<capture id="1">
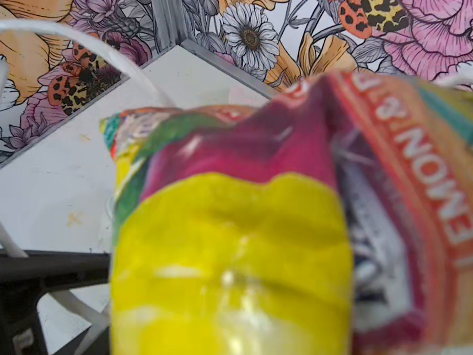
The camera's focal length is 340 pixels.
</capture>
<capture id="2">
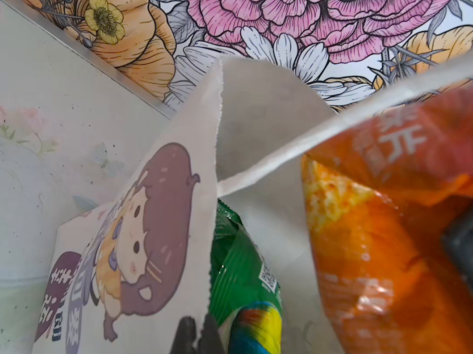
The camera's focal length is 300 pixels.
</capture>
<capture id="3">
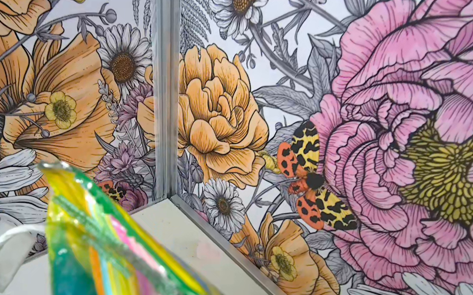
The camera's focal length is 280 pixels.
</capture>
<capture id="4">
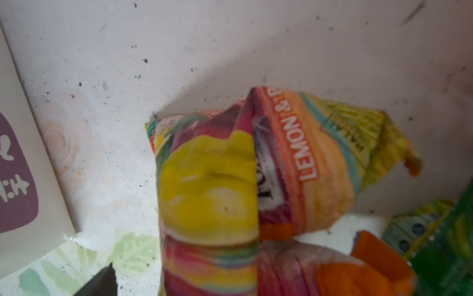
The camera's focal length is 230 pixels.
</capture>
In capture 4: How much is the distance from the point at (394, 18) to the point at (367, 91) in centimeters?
2.9 cm

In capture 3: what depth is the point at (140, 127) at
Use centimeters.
63.3 cm

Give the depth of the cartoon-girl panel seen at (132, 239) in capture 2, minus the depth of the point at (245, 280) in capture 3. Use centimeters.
-40.9 cm

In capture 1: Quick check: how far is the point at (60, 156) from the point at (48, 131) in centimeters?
12.1 cm

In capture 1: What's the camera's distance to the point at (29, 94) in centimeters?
56.0 cm

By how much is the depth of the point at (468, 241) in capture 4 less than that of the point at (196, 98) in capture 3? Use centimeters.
51.7 cm

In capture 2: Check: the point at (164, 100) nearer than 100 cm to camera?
Yes

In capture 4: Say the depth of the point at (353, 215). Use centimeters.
12.1 cm

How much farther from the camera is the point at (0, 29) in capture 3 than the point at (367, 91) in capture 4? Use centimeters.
27.6 cm

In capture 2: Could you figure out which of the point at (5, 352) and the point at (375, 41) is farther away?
The point at (375, 41)

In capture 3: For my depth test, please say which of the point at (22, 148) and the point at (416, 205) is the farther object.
The point at (22, 148)

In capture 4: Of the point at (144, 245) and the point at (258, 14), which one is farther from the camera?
The point at (144, 245)

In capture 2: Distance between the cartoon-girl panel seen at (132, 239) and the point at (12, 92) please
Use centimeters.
29.9 cm

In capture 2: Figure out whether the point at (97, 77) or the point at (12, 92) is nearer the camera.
The point at (12, 92)

